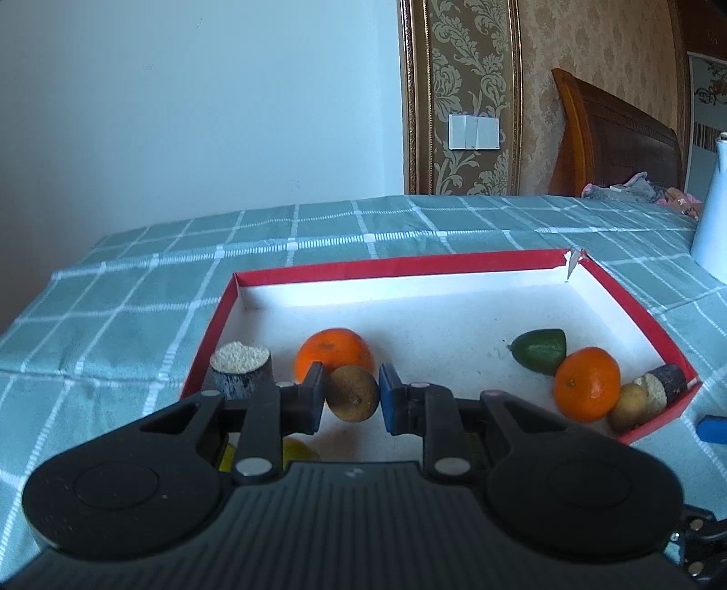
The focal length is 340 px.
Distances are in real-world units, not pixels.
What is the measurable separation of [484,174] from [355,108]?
1.284ft

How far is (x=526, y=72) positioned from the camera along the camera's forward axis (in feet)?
2.642

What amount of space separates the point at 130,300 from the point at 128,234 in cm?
27.0

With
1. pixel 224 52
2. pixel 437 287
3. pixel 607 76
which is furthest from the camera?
pixel 607 76

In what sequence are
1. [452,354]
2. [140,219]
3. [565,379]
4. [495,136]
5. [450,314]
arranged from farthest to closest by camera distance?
[495,136] → [140,219] → [450,314] → [452,354] → [565,379]

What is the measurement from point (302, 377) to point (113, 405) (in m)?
0.145

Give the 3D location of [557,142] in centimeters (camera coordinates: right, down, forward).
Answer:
(73.1, -52.0, 97.5)

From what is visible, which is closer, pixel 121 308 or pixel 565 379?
pixel 565 379

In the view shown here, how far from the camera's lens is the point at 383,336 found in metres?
0.242

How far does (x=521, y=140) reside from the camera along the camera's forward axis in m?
0.842

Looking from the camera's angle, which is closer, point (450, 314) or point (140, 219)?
point (450, 314)

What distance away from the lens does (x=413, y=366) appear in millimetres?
214

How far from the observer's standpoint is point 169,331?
259mm

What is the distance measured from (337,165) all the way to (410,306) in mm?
591

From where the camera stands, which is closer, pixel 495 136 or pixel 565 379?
pixel 565 379

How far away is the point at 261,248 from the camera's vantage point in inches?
15.48

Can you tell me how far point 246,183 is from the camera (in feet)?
2.342

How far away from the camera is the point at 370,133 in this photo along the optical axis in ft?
2.492

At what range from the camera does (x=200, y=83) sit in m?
0.567

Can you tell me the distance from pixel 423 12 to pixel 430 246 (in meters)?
0.613

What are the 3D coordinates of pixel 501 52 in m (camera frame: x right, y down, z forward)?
(0.404, -0.640, 0.693)

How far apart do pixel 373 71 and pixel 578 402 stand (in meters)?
0.791

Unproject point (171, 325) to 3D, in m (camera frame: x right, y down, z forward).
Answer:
(-0.161, 0.034, 0.267)
